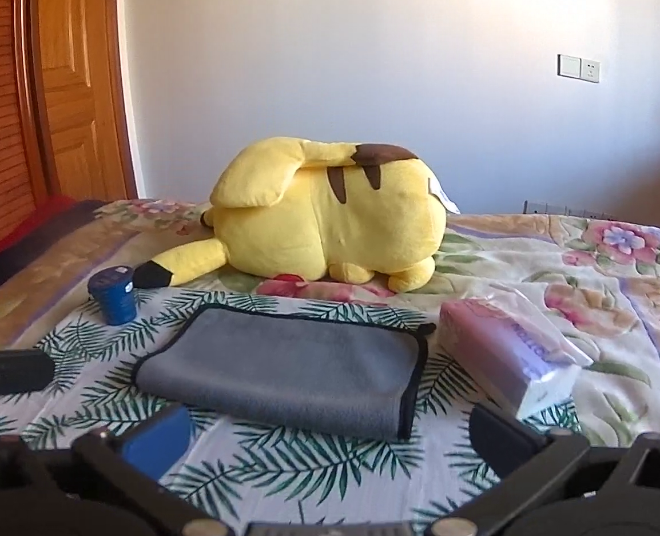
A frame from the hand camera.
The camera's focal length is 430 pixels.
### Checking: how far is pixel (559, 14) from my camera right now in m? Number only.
1.19

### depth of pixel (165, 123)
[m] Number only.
1.78

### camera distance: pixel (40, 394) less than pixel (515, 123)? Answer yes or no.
Yes.

